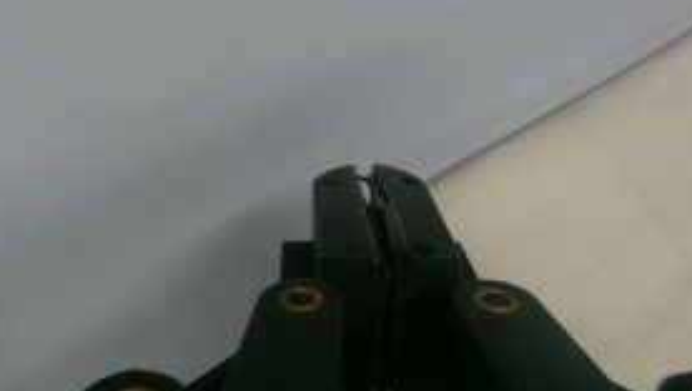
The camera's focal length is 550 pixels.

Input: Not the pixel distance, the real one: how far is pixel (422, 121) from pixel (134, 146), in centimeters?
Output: 7.5
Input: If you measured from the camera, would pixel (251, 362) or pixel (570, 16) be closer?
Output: pixel (251, 362)
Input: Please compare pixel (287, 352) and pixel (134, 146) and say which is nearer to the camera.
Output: pixel (287, 352)
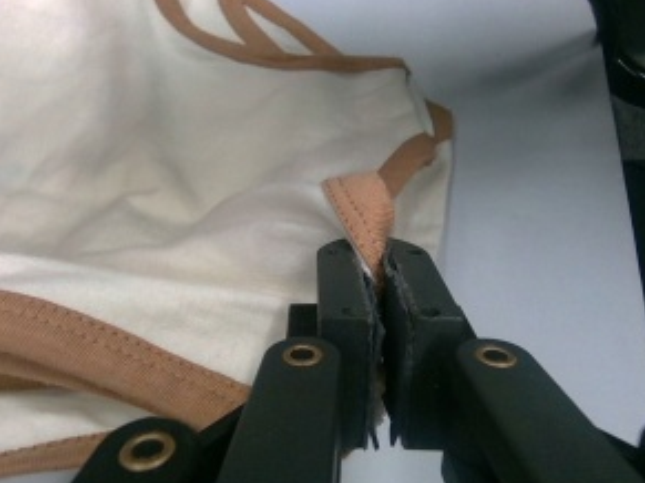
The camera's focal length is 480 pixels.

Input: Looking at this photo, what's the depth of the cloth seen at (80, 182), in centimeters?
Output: 19.3
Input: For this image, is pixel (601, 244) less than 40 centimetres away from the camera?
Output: yes
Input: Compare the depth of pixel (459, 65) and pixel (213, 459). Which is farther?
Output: pixel (459, 65)
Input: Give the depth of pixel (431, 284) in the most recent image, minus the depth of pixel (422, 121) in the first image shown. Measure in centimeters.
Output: -5.8
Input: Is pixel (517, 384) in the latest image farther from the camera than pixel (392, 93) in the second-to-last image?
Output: no
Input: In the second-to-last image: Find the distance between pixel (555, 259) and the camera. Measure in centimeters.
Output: 14.6
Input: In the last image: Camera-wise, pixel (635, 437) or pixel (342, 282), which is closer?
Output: pixel (342, 282)
